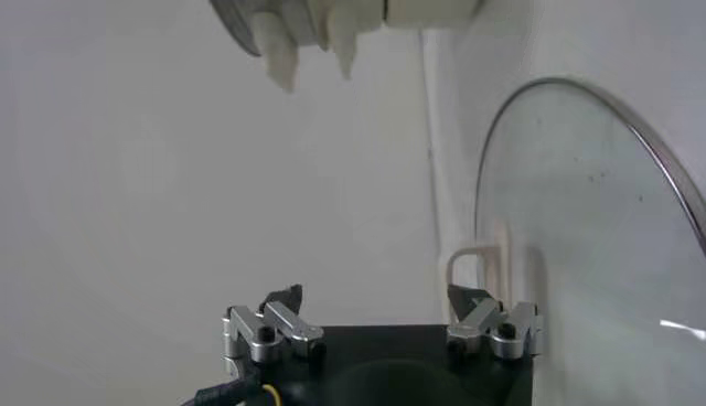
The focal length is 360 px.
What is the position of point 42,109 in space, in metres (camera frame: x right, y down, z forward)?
(-0.590, -0.182, 0.674)

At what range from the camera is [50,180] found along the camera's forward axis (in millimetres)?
678

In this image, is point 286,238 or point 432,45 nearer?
point 432,45

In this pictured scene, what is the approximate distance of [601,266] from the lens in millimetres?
188

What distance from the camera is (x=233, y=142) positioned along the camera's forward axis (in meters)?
0.656

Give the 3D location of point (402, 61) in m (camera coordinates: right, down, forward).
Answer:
(0.081, -0.257, 0.640)

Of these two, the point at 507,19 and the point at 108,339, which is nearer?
the point at 507,19

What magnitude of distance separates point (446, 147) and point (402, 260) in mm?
229

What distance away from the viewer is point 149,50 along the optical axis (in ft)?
2.150

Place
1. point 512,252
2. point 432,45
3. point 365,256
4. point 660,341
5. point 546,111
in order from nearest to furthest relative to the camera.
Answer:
point 660,341, point 546,111, point 512,252, point 432,45, point 365,256

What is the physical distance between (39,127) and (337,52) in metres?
0.681

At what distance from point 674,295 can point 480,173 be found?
0.732 feet

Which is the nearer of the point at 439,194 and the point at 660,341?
the point at 660,341

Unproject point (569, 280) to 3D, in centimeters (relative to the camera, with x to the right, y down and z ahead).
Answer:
(13.1, 4.5, 22.0)

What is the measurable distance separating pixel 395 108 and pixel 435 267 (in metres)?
0.292

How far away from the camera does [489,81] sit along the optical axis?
1.069 feet

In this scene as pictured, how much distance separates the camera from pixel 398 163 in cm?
64.7

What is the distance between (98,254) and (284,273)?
14.04 inches

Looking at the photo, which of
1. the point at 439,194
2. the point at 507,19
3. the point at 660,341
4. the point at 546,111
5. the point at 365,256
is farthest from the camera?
the point at 365,256

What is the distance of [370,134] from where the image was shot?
64.7 cm

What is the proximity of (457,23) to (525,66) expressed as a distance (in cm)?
10.7

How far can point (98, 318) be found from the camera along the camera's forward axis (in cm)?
68.3

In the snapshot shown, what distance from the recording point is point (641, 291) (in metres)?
0.163
